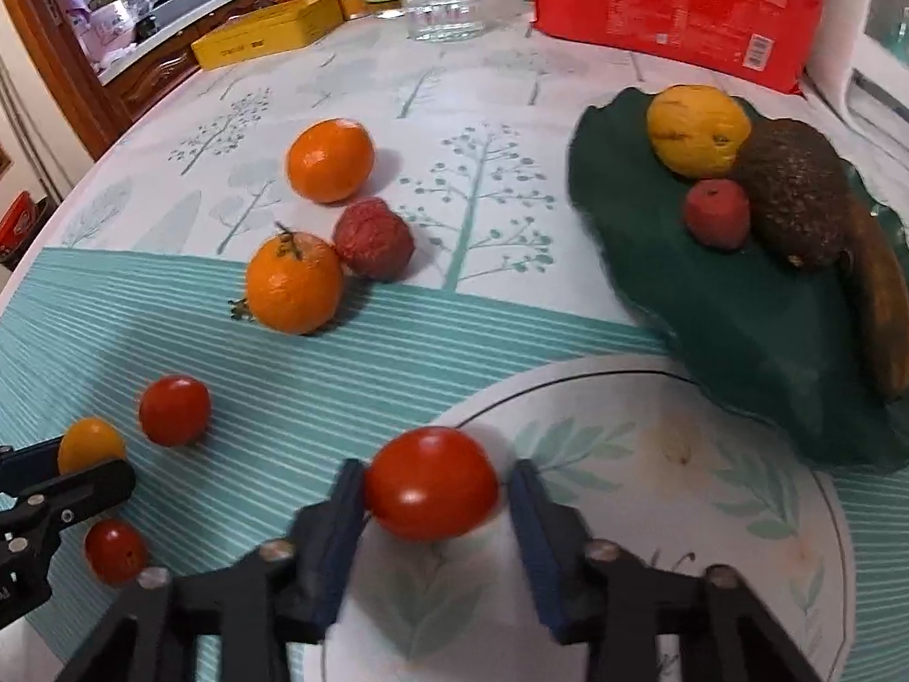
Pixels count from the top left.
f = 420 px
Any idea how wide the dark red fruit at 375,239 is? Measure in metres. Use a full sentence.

The estimated width of the dark red fruit at 375,239 is 0.03 m.

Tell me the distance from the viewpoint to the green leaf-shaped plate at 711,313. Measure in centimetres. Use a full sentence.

The depth of the green leaf-shaped plate at 711,313 is 14 cm.

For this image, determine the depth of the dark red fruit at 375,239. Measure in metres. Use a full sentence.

The dark red fruit at 375,239 appears at a camera distance of 0.15 m.

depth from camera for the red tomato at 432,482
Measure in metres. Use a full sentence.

The z-distance from the camera to the red tomato at 432,482 is 0.11 m.

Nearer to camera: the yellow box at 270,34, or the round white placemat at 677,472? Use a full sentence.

Of the yellow box at 270,34 and the round white placemat at 677,472, the camera is closer to the round white placemat.

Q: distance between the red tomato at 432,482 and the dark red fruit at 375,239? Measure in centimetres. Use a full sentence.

From the red tomato at 432,482 to the dark red fruit at 375,239 it is 9 cm.

